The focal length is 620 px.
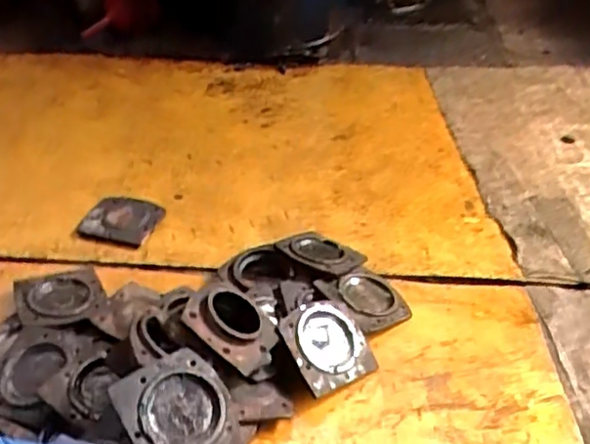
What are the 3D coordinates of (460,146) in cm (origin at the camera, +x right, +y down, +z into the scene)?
(62.6, -28.6, 233.3)

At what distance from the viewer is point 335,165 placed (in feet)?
6.729

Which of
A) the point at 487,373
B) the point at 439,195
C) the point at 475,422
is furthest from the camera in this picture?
the point at 439,195

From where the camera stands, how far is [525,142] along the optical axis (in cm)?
219.5

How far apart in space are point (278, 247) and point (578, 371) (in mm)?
719

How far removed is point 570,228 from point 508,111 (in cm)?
87.6

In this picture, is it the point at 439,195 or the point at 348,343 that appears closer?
the point at 348,343

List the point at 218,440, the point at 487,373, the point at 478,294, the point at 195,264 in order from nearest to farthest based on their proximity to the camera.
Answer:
1. the point at 218,440
2. the point at 487,373
3. the point at 478,294
4. the point at 195,264

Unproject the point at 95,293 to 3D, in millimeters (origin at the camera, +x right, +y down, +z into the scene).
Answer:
(-455, 164, 1400)

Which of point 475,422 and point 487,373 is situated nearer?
point 475,422

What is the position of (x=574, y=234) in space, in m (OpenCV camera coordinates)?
(0.723, 0.032, 1.592)

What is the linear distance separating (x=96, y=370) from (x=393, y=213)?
3.407ft

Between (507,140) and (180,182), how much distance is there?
1219 mm

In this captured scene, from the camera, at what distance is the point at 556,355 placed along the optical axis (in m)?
1.211

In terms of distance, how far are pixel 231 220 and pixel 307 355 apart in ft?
2.687

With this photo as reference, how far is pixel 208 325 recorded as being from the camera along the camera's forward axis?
3.514 ft

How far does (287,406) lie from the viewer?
1.054m

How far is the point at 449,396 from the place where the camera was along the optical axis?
3.683 feet

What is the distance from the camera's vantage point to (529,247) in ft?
5.118

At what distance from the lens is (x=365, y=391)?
113.6cm

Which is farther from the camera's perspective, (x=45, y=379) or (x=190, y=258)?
(x=190, y=258)

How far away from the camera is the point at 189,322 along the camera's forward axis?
41.17 inches

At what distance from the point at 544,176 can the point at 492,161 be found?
0.236m
